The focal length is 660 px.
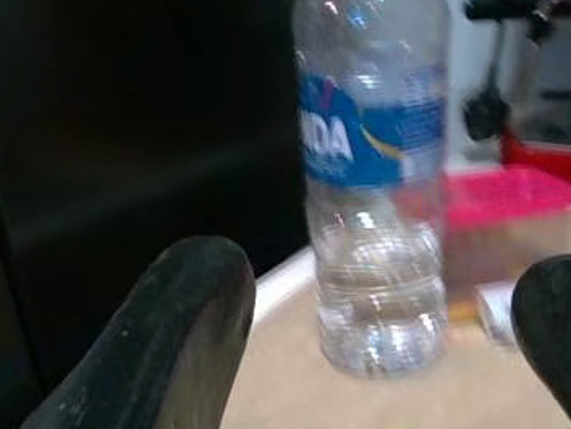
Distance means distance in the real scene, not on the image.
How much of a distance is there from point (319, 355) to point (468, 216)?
0.354 feet

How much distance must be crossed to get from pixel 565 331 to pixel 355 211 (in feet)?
0.586

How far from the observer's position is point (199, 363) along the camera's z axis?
0.250 feet

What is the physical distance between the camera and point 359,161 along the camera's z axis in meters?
0.250

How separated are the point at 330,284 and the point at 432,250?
4.9 cm

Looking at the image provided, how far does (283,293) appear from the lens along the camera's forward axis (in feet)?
1.358

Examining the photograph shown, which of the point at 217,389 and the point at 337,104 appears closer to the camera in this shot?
the point at 217,389

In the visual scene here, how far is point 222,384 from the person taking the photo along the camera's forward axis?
90mm

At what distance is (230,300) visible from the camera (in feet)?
0.301

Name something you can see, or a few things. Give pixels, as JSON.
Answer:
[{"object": "dark tall appliance", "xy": [101, 93]}]

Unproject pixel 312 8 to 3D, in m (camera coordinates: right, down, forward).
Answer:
(0.011, -0.077, 0.247)

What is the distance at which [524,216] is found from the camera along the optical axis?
0.312 m

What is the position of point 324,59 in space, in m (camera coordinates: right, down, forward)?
(0.015, -0.057, 0.244)

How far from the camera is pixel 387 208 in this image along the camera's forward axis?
25.7 cm

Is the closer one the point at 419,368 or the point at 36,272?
the point at 419,368

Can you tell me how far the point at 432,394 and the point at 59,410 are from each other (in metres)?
0.263

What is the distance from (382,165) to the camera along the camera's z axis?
9.81 inches

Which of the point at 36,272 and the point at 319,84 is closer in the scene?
the point at 319,84
